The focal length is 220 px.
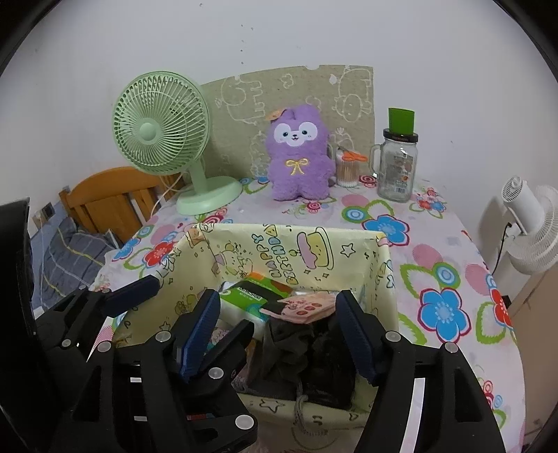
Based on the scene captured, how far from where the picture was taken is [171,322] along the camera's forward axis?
17.6 centimetres

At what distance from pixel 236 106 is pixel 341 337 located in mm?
533

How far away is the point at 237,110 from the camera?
0.464 m

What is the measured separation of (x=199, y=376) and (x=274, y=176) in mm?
404

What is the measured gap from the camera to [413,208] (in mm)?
362

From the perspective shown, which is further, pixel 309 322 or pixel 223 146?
pixel 223 146

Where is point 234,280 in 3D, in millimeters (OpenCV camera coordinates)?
(-52, 52, 257)

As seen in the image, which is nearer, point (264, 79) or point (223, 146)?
point (264, 79)

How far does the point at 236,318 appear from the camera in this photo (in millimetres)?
167

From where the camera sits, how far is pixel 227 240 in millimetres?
220

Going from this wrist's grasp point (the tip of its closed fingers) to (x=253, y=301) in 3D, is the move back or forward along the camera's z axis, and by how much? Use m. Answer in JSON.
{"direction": "forward", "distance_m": 0.047}

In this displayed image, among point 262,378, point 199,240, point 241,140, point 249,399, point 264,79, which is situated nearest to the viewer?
point 249,399

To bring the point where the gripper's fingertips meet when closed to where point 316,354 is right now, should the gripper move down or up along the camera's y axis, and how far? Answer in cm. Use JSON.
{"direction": "down", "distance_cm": 5.2}

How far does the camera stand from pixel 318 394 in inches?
5.04

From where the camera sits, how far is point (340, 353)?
0.152 meters

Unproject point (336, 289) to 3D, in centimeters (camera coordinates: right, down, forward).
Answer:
(6.3, 5.3, 21.7)

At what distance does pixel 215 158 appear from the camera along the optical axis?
0.558 m

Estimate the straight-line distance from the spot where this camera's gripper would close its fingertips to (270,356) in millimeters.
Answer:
50

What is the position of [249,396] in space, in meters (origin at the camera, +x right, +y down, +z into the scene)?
(-0.015, 0.083, 0.090)

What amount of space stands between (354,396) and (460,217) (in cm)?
67.4

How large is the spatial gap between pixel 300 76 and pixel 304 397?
21.48 inches

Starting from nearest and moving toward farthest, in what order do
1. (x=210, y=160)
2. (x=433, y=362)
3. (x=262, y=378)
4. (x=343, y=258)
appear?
1. (x=433, y=362)
2. (x=262, y=378)
3. (x=343, y=258)
4. (x=210, y=160)

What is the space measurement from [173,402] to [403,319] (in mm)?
237

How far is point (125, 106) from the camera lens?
268 millimetres

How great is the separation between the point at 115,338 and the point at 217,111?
54.1 centimetres

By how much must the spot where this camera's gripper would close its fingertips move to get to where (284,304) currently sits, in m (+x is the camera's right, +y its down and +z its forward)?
(0.004, 0.018, 0.044)

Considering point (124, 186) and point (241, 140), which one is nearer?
point (241, 140)
